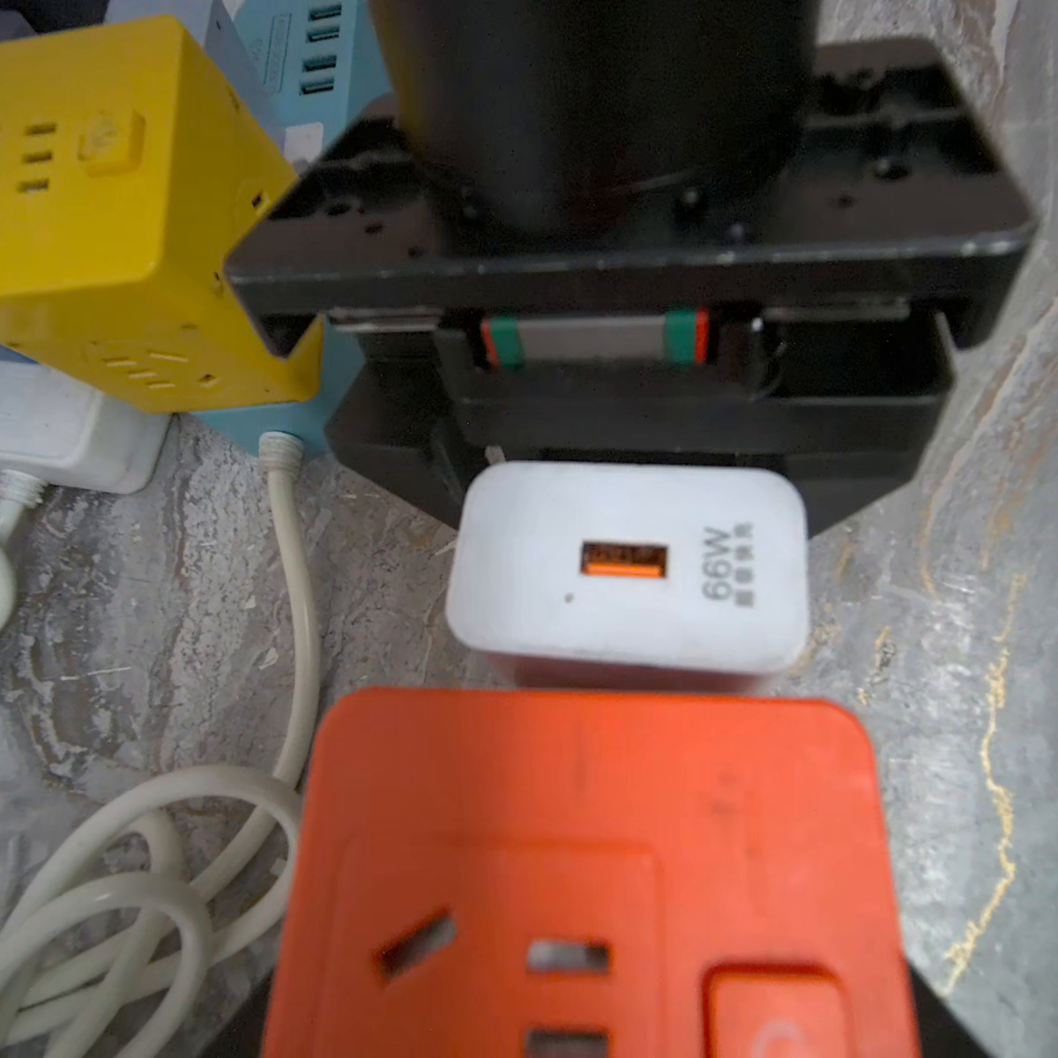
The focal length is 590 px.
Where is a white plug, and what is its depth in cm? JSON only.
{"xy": [626, 567], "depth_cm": 7.8}
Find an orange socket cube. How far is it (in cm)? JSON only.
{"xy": [589, 824], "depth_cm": 5.9}
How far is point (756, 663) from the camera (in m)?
0.074
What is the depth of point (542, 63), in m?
0.062
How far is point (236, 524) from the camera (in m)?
0.201
